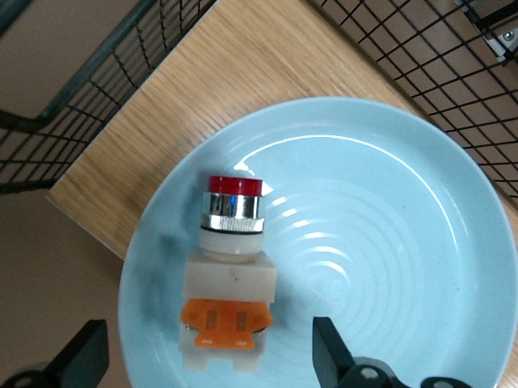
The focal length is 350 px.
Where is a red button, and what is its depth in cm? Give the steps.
Position in the image: (220, 184)
Edge pixels: (209, 183), (261, 188)
Span in the image = √((261 − 209)² + (188 − 183)²) = 52 px
Actual span ≈ 2.1 cm
Depth = focal length × actual span / span in the image = 350 × 2.1 / 52 = 14.1 cm
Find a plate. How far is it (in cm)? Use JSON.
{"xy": [389, 242], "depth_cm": 17.2}
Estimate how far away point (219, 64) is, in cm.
16.2
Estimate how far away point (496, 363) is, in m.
0.162
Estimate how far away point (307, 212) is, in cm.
16.7
